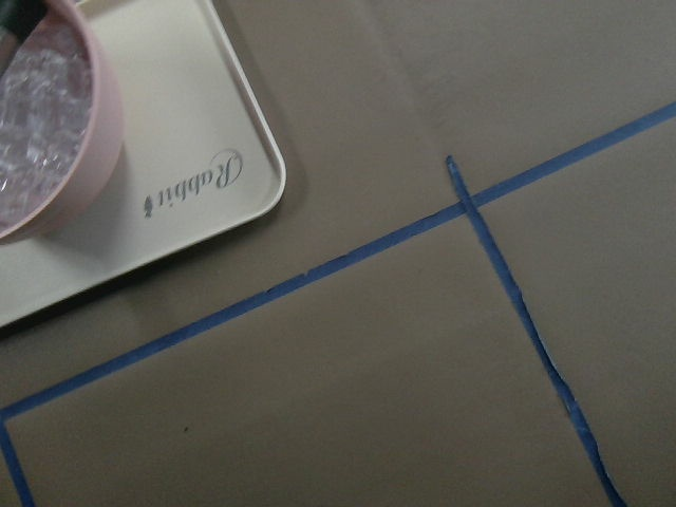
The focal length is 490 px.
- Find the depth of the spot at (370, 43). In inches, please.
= 15.1
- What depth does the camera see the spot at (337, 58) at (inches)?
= 15.1
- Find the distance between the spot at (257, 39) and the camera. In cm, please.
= 39.0
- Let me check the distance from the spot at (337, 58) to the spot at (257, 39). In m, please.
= 0.066
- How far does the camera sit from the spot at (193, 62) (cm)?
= 38.9
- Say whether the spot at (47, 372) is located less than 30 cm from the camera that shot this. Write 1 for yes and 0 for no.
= 0
